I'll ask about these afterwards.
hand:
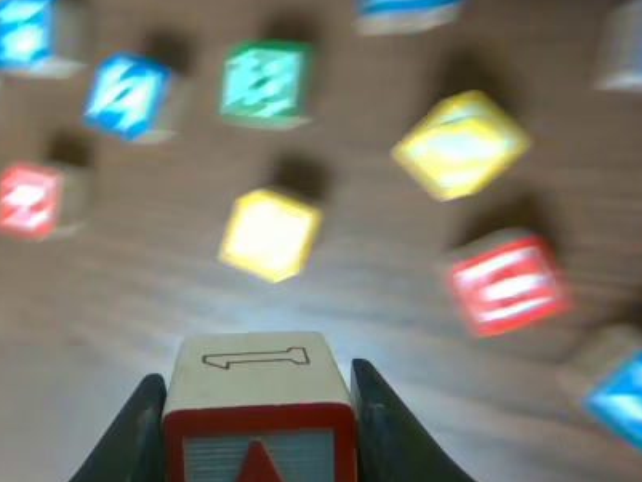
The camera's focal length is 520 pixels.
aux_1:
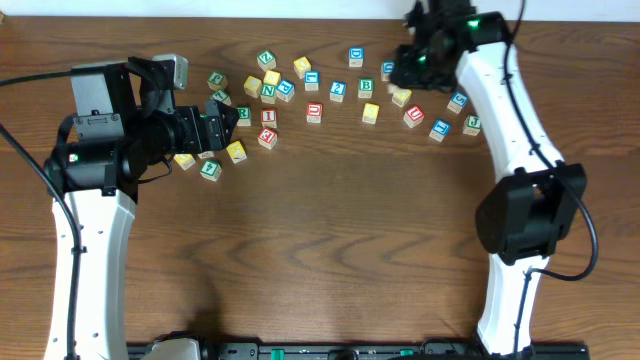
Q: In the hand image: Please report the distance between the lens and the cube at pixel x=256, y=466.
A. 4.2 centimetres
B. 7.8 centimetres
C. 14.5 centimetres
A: B. 7.8 centimetres
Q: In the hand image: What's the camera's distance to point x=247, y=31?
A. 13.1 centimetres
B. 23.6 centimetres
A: B. 23.6 centimetres
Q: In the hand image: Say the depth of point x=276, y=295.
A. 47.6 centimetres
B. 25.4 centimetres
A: B. 25.4 centimetres
